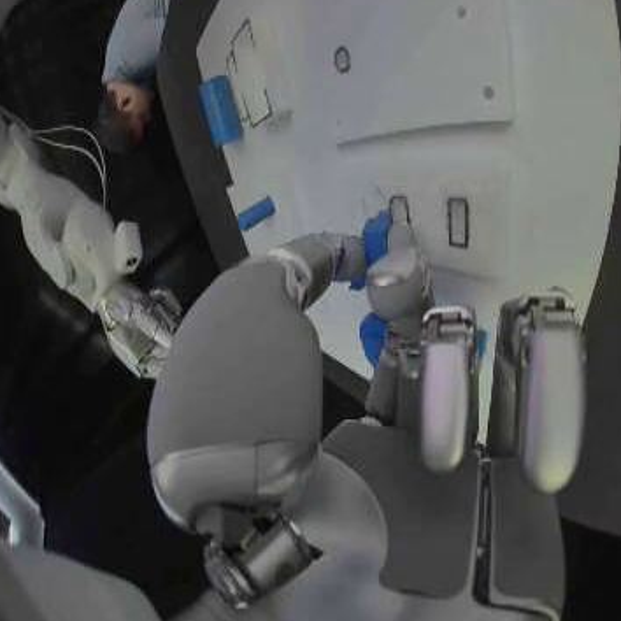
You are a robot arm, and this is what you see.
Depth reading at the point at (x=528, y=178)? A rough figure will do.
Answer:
0.07 meters
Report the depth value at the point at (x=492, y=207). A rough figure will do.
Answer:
0.09 meters
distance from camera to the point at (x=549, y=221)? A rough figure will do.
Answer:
0.07 meters
